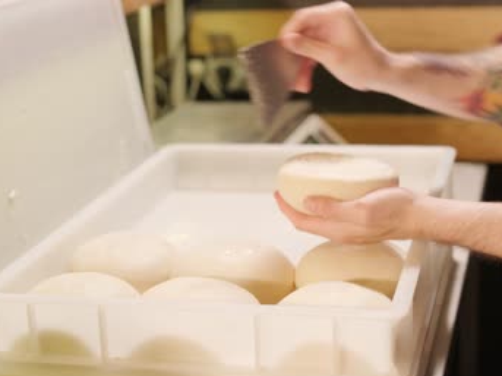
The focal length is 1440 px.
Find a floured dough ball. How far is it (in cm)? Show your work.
Pixel: (331, 177)
Edges: (278, 182), (395, 173)
Span in the image = √((395 - 278)² + (182 - 173)²) = 117 px
True span ≈ 12.8 cm
Depth = focal length × true span / span in the image = 1440 × 12.8 / 117 = 157.5 cm
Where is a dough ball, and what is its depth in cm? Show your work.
Pixel: (240, 267)
Edges: (179, 256), (293, 278)
Span in the image = √((293 - 179)² + (278 - 256)²) = 116 px
True span ≈ 12.9 cm
Depth = focal length × true span / span in the image = 1440 × 12.9 / 116 = 160.1 cm
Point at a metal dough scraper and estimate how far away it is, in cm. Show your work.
Pixel: (270, 76)
Edges: (270, 41), (270, 125)
Span in the image = 125 - 41 = 84 px
True span ≈ 9.9 cm
Depth = focal length × true span / span in the image = 1440 × 9.9 / 84 = 169.7 cm
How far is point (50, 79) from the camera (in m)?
1.751
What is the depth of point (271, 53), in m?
1.714
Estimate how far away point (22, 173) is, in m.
1.664
